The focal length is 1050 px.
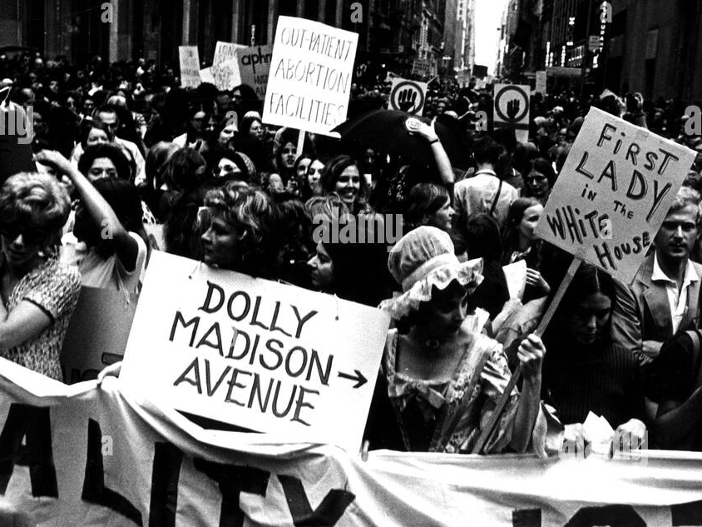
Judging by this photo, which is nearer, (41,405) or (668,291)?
(41,405)

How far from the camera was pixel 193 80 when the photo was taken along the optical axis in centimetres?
1440

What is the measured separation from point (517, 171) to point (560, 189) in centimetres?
583

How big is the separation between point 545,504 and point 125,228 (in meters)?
2.40

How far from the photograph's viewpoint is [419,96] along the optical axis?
38.0 ft

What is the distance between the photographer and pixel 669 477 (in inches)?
136

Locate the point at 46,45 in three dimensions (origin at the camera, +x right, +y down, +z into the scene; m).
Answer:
(-6.32, -4.53, 21.86)

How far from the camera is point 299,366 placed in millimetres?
3601

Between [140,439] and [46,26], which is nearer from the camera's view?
[140,439]

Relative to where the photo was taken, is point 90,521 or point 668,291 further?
point 668,291

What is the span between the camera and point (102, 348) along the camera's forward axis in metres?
4.20

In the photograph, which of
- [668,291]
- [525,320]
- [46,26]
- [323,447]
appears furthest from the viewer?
[46,26]

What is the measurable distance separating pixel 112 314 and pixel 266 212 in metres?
0.80

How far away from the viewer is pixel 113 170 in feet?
20.1

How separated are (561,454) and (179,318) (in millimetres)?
1392

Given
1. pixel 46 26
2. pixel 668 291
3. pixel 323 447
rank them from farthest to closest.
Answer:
pixel 46 26 > pixel 668 291 > pixel 323 447

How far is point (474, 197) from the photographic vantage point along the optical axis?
743 cm

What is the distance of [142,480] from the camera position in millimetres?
3563

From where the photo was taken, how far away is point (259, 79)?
38.0 feet

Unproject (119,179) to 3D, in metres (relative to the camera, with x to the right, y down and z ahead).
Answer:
(-1.19, -0.43, 5.40)

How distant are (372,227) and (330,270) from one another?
82 centimetres

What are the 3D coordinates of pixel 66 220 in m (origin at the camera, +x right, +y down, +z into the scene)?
(-1.07, -0.16, 3.94)

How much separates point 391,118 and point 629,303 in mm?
3558
